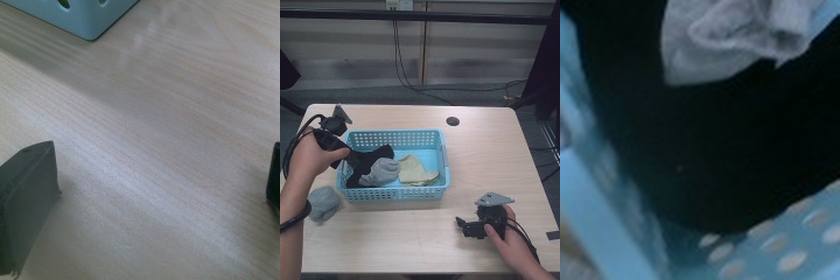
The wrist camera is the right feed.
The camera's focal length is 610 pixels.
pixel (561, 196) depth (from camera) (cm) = 14.9
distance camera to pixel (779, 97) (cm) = 22.6
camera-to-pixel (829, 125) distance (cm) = 21.8
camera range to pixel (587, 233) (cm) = 15.1
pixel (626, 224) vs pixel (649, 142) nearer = pixel (626, 224)
